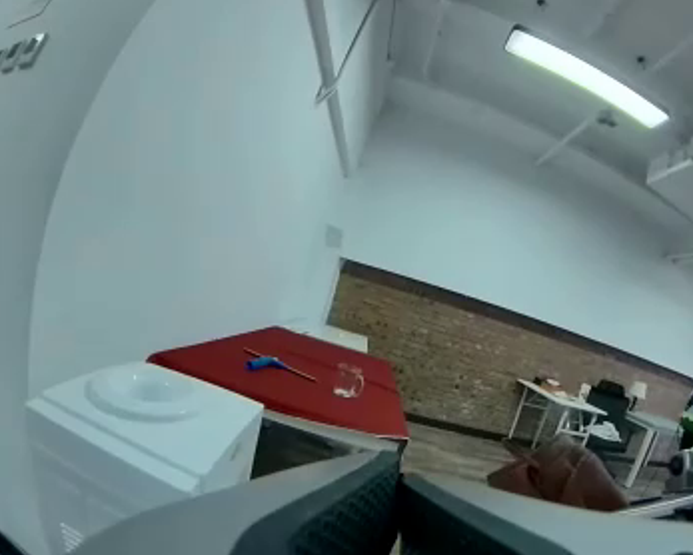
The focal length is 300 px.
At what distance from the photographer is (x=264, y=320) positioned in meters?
1.762

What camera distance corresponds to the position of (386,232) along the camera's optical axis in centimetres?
285.7

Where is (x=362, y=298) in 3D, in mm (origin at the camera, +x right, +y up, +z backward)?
(152, -201, -2939)

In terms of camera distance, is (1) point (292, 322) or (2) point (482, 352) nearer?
(1) point (292, 322)

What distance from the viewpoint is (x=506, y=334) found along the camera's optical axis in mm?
2731

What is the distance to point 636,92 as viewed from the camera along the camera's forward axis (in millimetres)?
1236

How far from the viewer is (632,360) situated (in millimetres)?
2500

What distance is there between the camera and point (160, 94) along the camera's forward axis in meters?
0.617

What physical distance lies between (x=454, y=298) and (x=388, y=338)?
2.504 feet

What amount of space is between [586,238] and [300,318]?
3.040 meters

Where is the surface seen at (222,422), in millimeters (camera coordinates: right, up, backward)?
(-196, -215, -422)

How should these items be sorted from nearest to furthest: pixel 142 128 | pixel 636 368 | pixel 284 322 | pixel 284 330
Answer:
pixel 142 128, pixel 284 330, pixel 284 322, pixel 636 368

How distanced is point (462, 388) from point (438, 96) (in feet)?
9.436

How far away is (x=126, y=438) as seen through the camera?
30.2 cm

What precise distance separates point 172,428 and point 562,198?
3601 mm

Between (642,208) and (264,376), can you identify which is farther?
(642,208)

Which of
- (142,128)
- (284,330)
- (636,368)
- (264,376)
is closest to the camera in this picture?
(142,128)

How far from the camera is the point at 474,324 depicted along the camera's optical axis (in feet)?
9.119

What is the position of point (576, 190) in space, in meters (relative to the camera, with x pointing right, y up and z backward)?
(2.435, 1.040, -2.711)

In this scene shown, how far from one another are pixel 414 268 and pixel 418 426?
157.2 cm

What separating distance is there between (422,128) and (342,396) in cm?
284.8

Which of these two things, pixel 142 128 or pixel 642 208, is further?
pixel 642 208

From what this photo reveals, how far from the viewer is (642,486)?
1752mm
